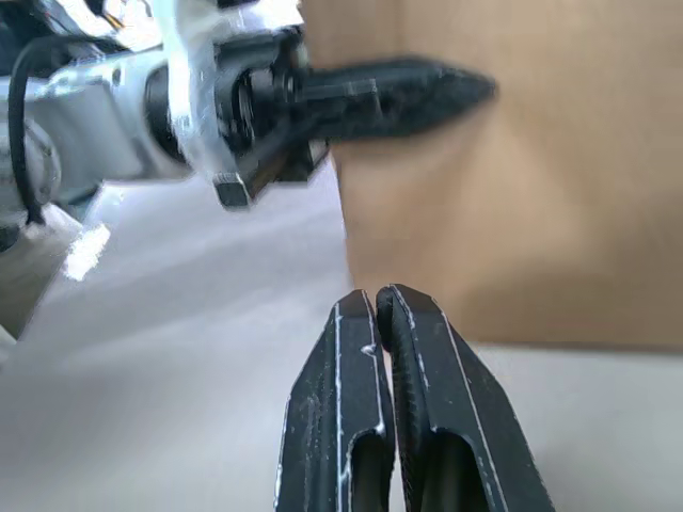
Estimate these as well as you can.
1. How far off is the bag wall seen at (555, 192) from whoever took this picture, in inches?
5.0 inches
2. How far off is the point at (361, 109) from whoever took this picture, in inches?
5.6 inches
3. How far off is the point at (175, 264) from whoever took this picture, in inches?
10.8 inches
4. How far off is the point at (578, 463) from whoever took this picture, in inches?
4.7 inches
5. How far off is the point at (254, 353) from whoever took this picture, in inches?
7.5 inches
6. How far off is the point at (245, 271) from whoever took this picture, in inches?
9.5 inches
